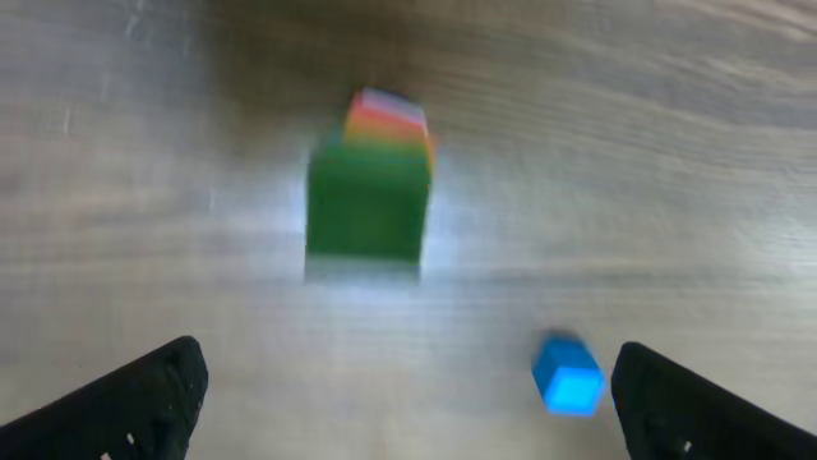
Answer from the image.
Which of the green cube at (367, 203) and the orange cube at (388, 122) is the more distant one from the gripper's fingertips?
orange cube
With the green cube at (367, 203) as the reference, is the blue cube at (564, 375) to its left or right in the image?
right
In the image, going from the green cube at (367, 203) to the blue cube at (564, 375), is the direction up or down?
down
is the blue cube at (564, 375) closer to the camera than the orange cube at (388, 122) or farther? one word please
farther
